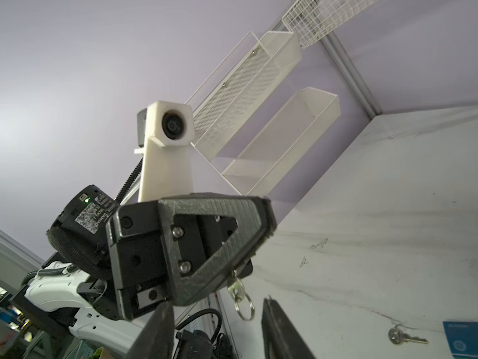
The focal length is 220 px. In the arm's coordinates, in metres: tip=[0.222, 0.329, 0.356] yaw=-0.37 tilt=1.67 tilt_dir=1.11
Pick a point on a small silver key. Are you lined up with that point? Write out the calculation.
Small silver key: at (235, 284)
Spot straight below the gripper: below the image
Offset right in the image ≈ -0.002 m
Offset up in the image ≈ 0.033 m
Image right, in the arm's axes = (cos(yaw), sin(yaw)) = (cos(-0.37), sin(-0.37)) = (0.932, -0.362)
Image up, in the arm's axes = (-sin(yaw), cos(yaw)) = (0.362, 0.932)
Move = offset right × image right + offset up × image up = -0.002 × (0.932, -0.362) + 0.033 × (0.362, 0.932) = (0.010, 0.031) m
New position = tip + move = (0.222, 0.329) + (0.010, 0.031) = (0.232, 0.360) m
Distance to move = √(0.010² + 0.031²) = 0.033 m
Lined up (within 0.02 m)? 0.033 ≥ 0.02, so no
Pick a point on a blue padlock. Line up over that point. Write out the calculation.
Blue padlock: at (469, 342)
Spot straight below the gripper: below the image
Offset right in the image ≈ 0.104 m
Offset up in the image ≈ 0.111 m
Image right, in the arm's axes = (cos(yaw), sin(yaw)) = (cos(-0.37), sin(-0.37)) = (0.932, -0.362)
Image up, in the arm's axes = (-sin(yaw), cos(yaw)) = (0.362, 0.932)
Move = offset right × image right + offset up × image up = 0.104 × (0.932, -0.362) + 0.111 × (0.362, 0.932) = (0.137, 0.066) m
New position = tip + move = (0.222, 0.329) + (0.137, 0.066) = (0.359, 0.395) m
Distance to move = √(0.137² + 0.066²) = 0.152 m
Lined up before the move (within 0.02 m)? 0.152 ≥ 0.02, so no
